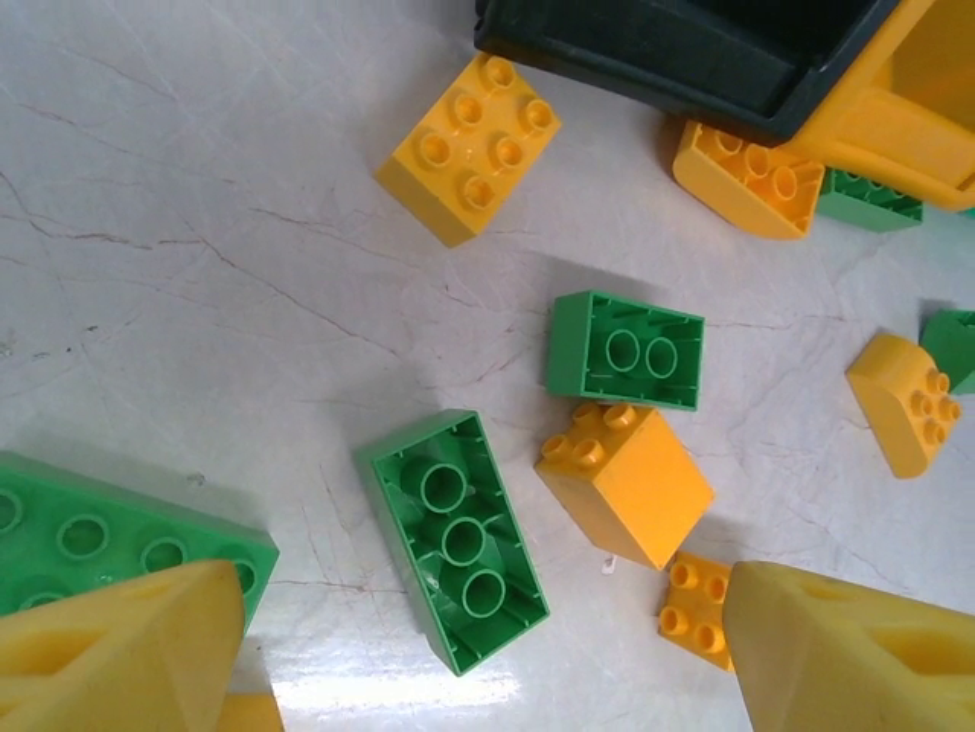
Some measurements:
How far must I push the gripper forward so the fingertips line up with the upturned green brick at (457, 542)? around 5.9 cm
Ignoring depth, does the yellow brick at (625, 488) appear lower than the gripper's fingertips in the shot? no
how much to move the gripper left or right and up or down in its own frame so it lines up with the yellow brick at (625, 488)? right 4.2 cm and down 3.4 cm
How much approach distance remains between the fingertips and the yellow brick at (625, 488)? around 7.1 cm
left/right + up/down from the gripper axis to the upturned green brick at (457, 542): left 0.6 cm and down 4.3 cm
